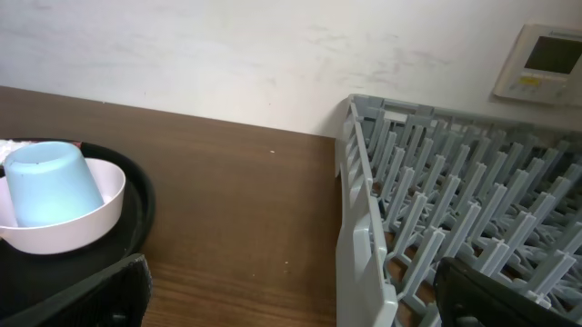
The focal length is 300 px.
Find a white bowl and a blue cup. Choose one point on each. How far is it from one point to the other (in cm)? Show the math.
White bowl: pixel (59, 237), depth ≈ 26.2 cm
Blue cup: pixel (55, 195), depth ≈ 25.9 cm
Offset in the image plane ≈ 3.8 cm
Depth offset = 26.2 − 25.9 = 0.3 cm
Distance = √(offset in the image plane² + depth offset²) = √(3.8² + 0.3²) = 3.8 cm
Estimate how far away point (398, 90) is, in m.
0.563
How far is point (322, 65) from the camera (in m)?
0.555
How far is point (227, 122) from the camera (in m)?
0.625
